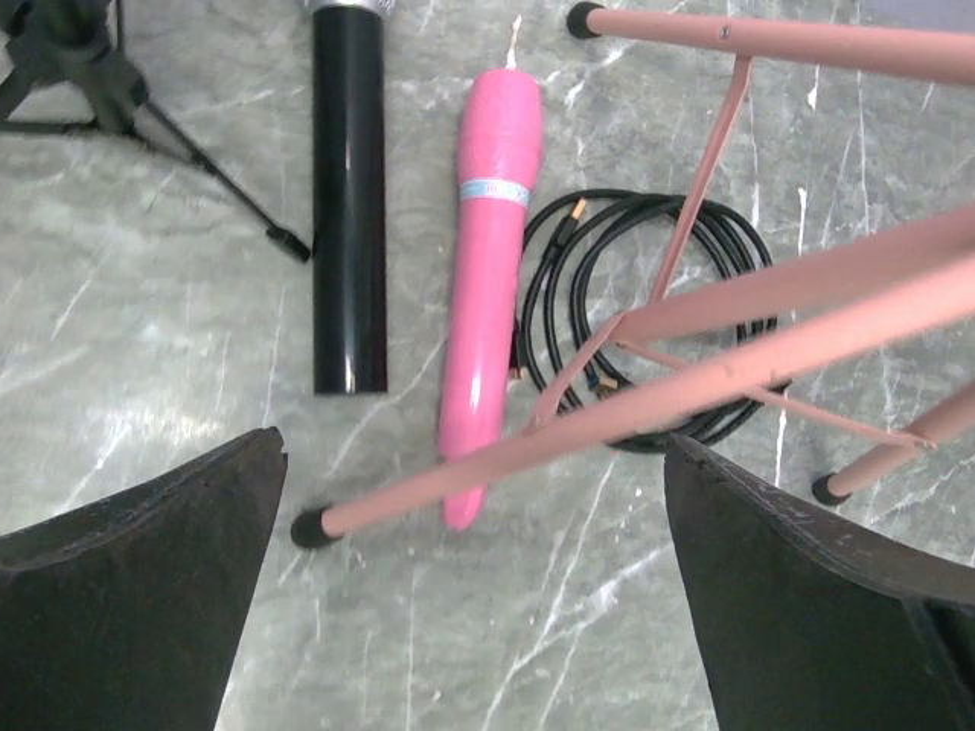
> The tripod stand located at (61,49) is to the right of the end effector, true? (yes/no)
no
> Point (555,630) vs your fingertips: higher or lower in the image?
lower
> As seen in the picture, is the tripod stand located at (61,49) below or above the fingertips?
above
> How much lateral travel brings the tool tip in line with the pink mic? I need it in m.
right: 0.006
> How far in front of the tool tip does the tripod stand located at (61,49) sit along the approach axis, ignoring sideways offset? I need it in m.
0.142
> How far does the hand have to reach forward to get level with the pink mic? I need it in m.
0.222
